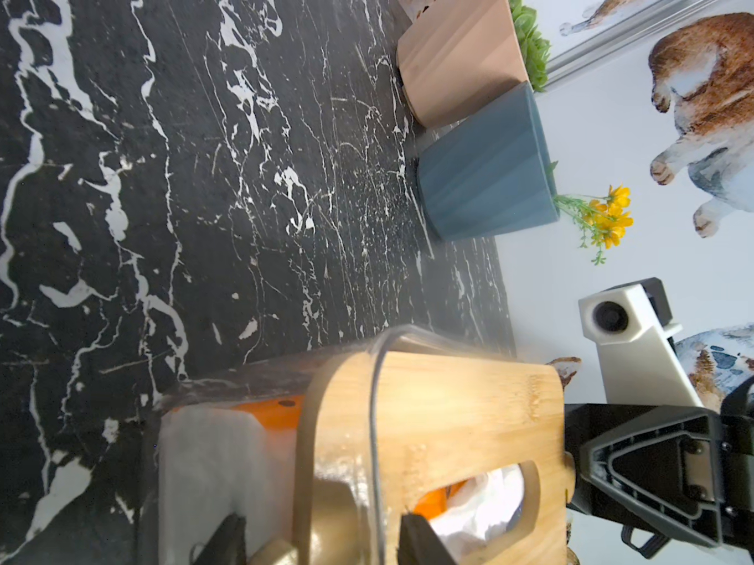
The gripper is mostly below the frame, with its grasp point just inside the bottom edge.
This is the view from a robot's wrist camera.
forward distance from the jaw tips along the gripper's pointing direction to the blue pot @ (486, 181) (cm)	33
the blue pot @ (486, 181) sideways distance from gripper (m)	right 0.16
